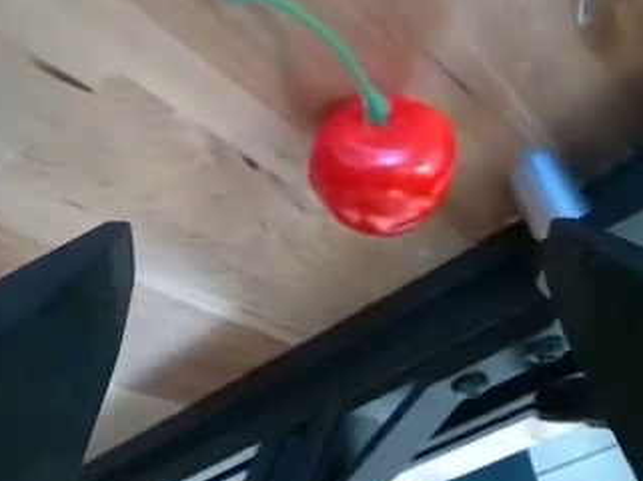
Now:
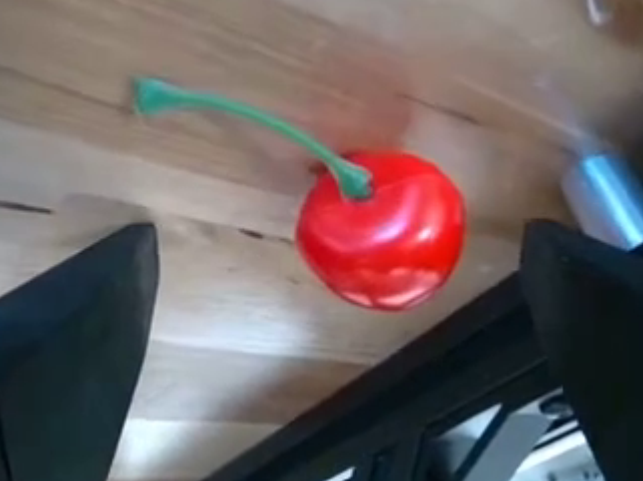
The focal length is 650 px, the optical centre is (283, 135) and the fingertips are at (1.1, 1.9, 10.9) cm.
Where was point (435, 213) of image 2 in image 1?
[436, 149]
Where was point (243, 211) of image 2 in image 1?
[254, 134]
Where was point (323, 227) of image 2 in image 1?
[341, 145]
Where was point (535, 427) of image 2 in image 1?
[444, 407]
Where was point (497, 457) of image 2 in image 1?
[400, 440]
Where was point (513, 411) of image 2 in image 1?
[426, 389]
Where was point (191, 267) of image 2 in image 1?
[184, 189]
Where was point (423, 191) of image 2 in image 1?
[430, 128]
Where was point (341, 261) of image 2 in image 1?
[348, 178]
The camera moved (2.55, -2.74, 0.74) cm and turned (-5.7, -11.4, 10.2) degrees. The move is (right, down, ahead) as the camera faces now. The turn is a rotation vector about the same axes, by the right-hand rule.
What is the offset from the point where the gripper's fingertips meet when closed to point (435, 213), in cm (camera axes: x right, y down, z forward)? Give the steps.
In image 1: (436, 149)
Lens distortion: small
Corrected for the turn = (436, 149) rotated by (5.7, 11.4, -10.2) degrees = (576, 41)
Disparity in y = 41 − 213 = -172 px
Pixels from centre = 41 − 135 = -94 px
Depth = (focal length × move down − pixels from centre × move ahead) / disparity = (650 × (-2.74) − (-94) × 0.74) / (-172) = (-1781 − (-69.56)) / (-172) = -1711.44 / (-172) = 10.0 cm
Right of the camera = (x − centre x) × depth / focal length = (435 − 283) × 10.0 / 650 = 2.3 cm
Down from the camera = (y − centre y) × depth / focal length = (213 − 135) × 10.0 / 650 = 1.2 cm
Offset = (right, down, depth) − fingertips = (2.3, 1.2, 10.0) − (1.1, 1.9, 10.9) = (1.2, -0.7, -0.9) cm
Between the fingers? yes
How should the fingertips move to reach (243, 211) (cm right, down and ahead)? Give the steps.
In image 1: (254, 134)
Lens distortion: small
Corrected for the turn = (254, 134) rotated by (5.7, 11.4, -10.2) degrees = (378, 62)
Disparity in y = 62 − 211 = -149 px
Pixels from centre = 62 − 135 = -73 px
Depth = (focal length × move down − pixels from centre × move ahead) / disparity = (650 × (-2.74) − (-73) × 0.74) / (-149) = (-1781 − (-54.02)) / (-149) = -1726.98 / (-149) = 11.6 cm
Right of the camera = (x − centre x) × depth / focal length = (243 − 283) × 11.6 / 650 = -0.7 cm
Down from the camera = (y − centre y) × depth / focal length = (211 − 135) × 11.6 / 650 = 1.4 cm
Offset = (right, down, depth) − fingertips = (-0.7, 1.4, 11.6) − (1.1, 1.9, 10.9) = (-1.8, -0.5, 0.7) cm
Between the fingers? maybe
